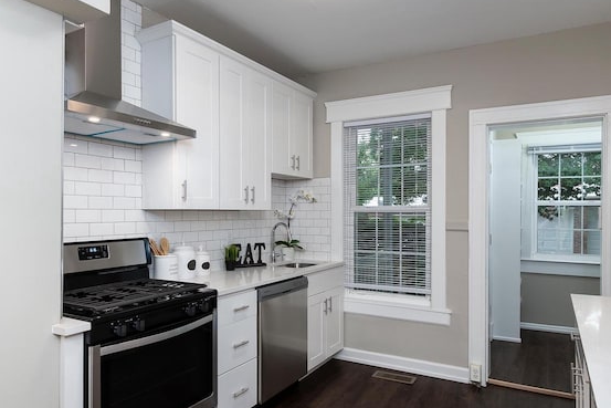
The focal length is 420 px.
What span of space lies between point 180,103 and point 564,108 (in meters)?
2.73

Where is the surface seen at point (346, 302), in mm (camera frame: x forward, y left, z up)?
(3941, -385, -923)

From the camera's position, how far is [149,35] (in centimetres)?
271

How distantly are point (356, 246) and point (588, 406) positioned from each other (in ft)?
8.47

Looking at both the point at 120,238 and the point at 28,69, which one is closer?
the point at 28,69

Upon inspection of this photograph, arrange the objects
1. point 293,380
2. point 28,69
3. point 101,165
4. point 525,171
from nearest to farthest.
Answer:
1. point 28,69
2. point 101,165
3. point 293,380
4. point 525,171

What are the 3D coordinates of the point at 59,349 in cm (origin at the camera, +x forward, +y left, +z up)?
(173, 100, -59)

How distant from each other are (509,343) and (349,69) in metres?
3.28

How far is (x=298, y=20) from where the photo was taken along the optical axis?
3021mm

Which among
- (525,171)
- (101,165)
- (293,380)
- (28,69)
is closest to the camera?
(28,69)

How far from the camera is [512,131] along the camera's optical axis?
4.73 metres

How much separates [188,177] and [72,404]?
1401 millimetres

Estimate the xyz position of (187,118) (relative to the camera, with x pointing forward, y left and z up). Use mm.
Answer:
(2704, 746, 537)

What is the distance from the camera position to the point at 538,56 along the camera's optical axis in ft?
10.5

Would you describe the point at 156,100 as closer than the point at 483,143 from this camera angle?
Yes

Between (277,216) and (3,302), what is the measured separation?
8.97 feet

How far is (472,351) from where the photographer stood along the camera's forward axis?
3.39m

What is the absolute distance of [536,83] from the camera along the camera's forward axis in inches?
126

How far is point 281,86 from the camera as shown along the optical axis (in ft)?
11.9

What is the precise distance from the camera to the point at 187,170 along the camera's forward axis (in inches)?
107

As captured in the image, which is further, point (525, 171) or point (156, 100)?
point (525, 171)

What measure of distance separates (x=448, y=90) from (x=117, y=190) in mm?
2657

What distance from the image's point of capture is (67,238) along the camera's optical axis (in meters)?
2.39
